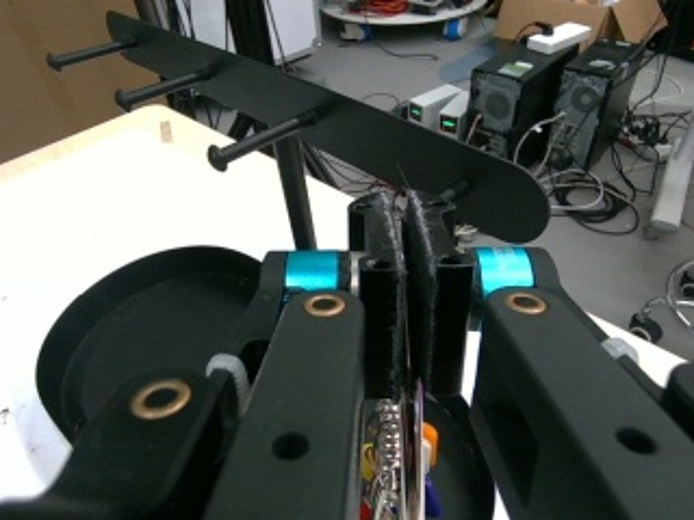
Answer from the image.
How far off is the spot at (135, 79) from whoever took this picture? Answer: 70.1 in
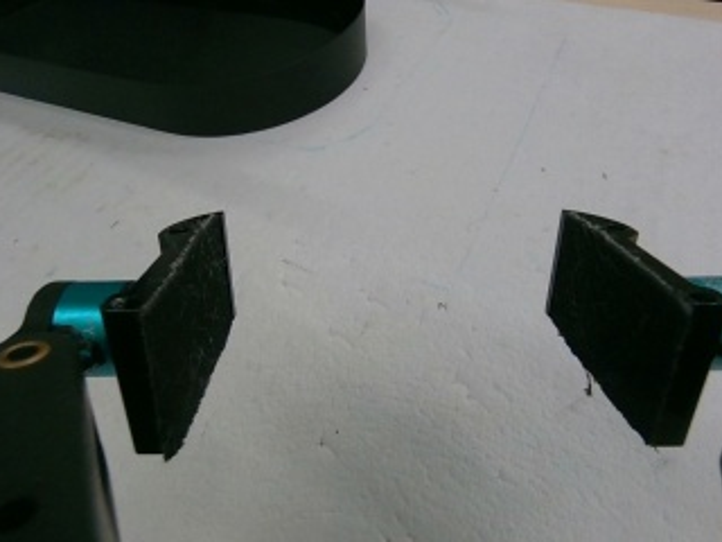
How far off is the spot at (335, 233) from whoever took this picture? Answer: 8.0 in
